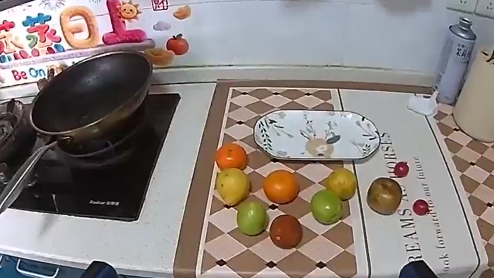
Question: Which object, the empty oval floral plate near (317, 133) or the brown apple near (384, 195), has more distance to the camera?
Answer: It would be the empty oval floral plate.

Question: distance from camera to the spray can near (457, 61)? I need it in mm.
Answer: It's about 740 mm away.

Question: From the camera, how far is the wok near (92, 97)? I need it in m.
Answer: The wok near (92, 97) sits about 0.777 m away.

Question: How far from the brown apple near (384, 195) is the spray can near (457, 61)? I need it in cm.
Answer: About 46.0 cm apart.

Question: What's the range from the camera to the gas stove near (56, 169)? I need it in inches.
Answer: It's roughly 27.8 in from the lens.

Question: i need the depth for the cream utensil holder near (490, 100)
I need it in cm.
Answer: Close to 65.5 cm.

